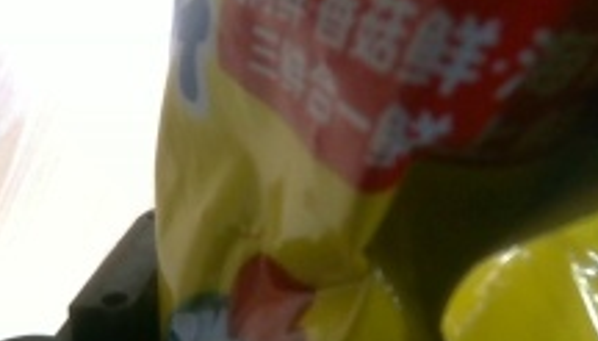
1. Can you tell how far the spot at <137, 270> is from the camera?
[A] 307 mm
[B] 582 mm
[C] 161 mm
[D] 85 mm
[D] 85 mm
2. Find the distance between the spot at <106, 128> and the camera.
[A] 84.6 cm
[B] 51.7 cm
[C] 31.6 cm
[C] 31.6 cm
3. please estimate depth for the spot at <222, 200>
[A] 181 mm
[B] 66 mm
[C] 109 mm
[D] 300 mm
[B] 66 mm
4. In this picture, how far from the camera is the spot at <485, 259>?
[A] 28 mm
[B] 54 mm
[B] 54 mm
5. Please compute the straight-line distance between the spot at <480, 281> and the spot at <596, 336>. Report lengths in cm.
1.5 cm
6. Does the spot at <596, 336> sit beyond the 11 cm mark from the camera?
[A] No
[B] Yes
[A] No
